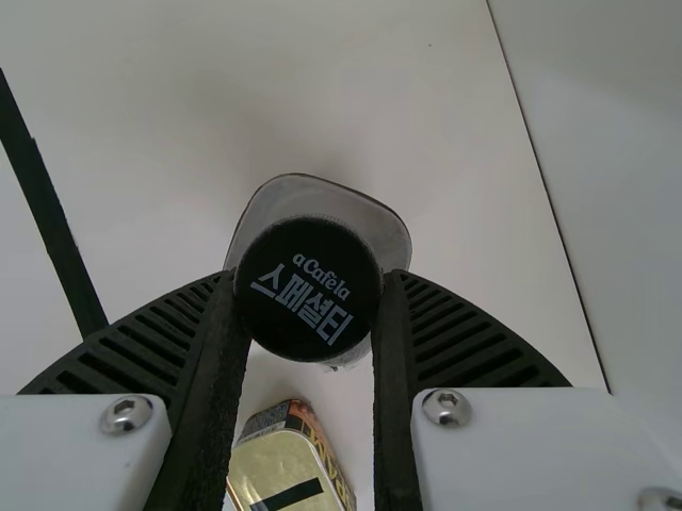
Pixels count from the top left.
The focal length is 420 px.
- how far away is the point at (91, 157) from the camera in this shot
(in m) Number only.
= 0.265
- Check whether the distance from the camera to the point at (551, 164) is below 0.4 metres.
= Yep
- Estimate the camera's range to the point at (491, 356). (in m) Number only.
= 0.081
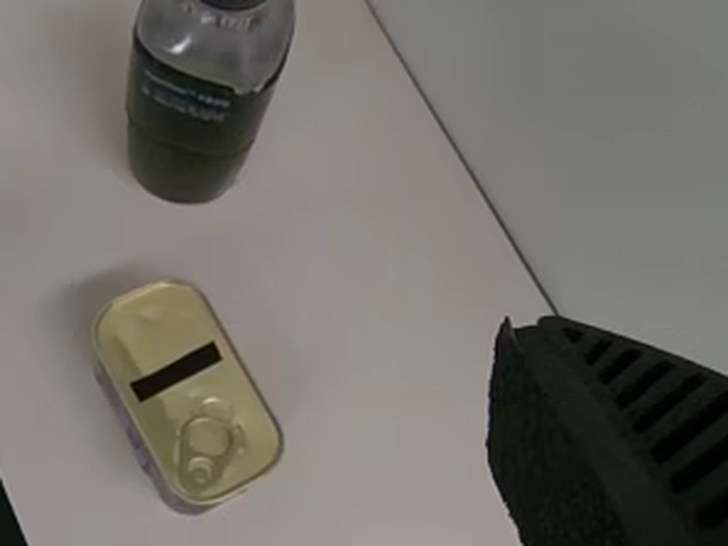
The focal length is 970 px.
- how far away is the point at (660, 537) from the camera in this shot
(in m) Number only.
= 0.080
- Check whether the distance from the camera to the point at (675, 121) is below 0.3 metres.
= Nope
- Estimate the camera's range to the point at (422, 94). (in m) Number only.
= 0.582
